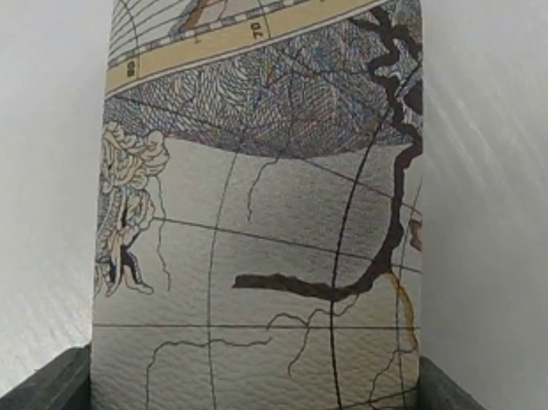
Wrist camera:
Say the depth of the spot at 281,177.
The depth is 12.2 cm.
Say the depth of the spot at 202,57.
The depth is 12.6 cm.
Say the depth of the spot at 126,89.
The depth is 12.7 cm.
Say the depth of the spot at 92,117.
The depth is 16.7 cm.
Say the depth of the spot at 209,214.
The depth is 12.1 cm.
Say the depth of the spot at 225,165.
The depth is 12.2 cm.
